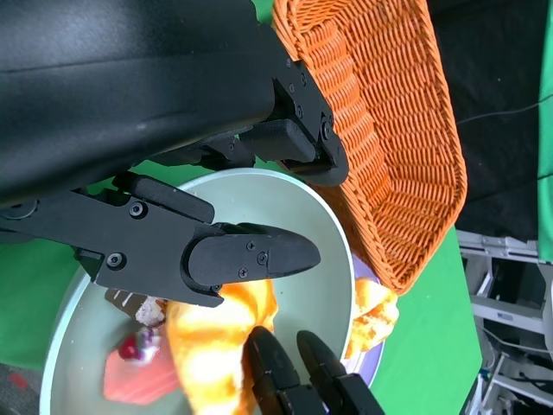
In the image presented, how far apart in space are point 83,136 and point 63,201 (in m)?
0.025

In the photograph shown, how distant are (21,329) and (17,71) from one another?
0.715 feet

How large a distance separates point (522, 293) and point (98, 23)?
187.5 centimetres

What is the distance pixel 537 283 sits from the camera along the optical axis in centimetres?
164.2

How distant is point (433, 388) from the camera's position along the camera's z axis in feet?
1.814

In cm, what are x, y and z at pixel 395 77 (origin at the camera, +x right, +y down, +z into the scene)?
(12.5, -14.5, 37.3)

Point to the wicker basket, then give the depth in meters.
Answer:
[397, 130], 0.404 meters

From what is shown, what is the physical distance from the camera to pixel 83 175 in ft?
0.223

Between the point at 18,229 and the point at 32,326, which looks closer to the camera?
the point at 18,229

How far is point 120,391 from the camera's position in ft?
0.659

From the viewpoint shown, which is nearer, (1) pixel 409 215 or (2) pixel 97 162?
(2) pixel 97 162

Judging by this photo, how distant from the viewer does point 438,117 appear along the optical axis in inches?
14.87

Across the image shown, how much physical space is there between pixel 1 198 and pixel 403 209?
41.4cm

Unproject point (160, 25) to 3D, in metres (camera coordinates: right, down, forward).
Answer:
(-0.026, -0.039, 0.072)

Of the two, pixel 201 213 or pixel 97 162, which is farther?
pixel 201 213

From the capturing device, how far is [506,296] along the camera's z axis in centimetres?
153.0

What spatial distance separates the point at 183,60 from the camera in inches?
3.01

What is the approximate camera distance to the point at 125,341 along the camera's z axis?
8.07 inches
